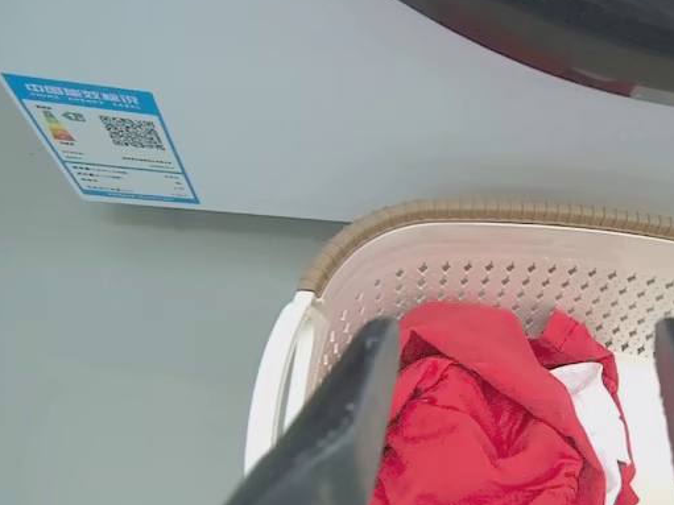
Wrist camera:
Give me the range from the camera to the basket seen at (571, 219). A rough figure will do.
The basket seen at (571, 219) sits 0.32 m from the camera.
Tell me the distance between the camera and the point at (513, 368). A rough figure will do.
The point at (513, 368) has a depth from the camera of 0.32 m.
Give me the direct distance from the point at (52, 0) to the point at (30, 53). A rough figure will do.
The Euclidean distance from the point at (52, 0) to the point at (30, 53) measures 0.04 m.
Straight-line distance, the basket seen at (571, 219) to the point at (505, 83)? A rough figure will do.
The distance of the basket seen at (571, 219) from the point at (505, 83) is about 0.08 m.
